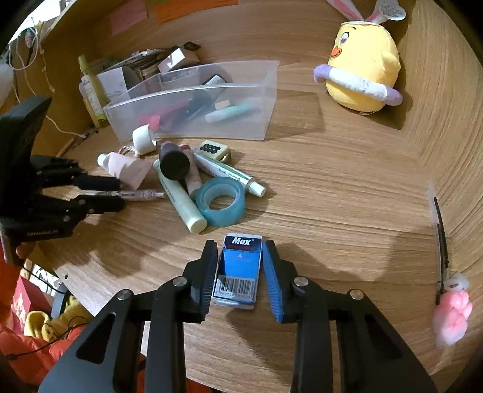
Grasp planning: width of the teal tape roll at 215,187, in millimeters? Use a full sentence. To grasp the teal tape roll at 215,187, the gripper must open about 39 mm.
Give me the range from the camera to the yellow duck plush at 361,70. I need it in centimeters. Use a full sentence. From the viewpoint of this photo, the yellow duck plush at 361,70 is 17.2 cm away.
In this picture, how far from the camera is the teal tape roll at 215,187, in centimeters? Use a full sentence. The teal tape roll at 215,187 has a depth from the camera of 15.7 cm.
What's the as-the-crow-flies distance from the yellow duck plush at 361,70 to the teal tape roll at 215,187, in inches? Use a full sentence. The real-world distance between the yellow duck plush at 361,70 and the teal tape roll at 215,187 is approximately 10.3 in.
